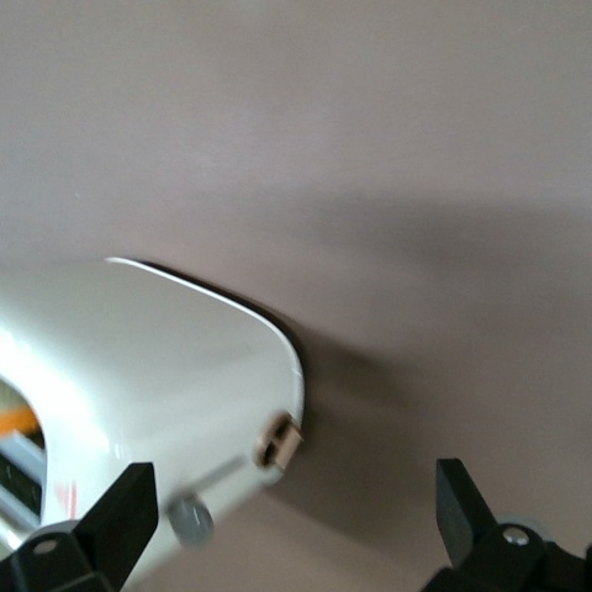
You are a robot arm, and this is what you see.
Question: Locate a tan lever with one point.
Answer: 278,440

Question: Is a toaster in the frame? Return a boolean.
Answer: True

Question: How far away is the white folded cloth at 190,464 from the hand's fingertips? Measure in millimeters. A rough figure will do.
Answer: Not found.

